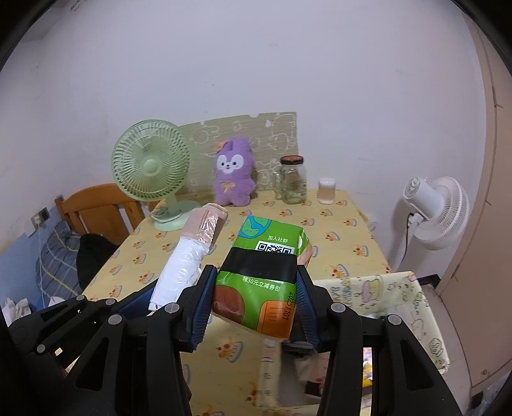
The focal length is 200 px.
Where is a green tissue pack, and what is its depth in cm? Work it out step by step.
Location: (263, 275)
Edge pixels: (220, 266), (296, 285)
Apparent size = √((296 - 220)² + (285 - 266)²) = 78 px
Physical size ≈ 4.6 cm
Distance from the camera = focal length × physical size / apparent size = 200 × 4.6 / 78 = 11.8 cm
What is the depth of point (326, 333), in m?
0.067
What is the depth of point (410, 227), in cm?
56.0
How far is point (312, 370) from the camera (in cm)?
17.5
